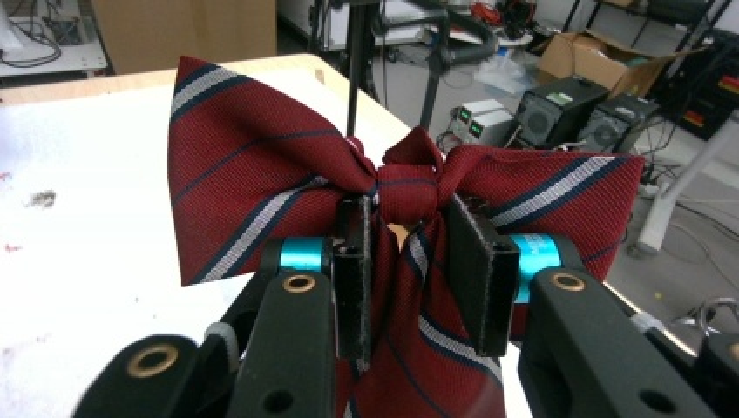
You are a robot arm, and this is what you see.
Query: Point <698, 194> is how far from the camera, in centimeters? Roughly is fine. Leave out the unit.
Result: 171
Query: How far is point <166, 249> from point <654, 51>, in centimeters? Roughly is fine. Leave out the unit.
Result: 302
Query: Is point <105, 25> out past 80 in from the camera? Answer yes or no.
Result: No.
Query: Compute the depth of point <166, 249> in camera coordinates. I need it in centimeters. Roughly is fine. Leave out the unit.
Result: 30
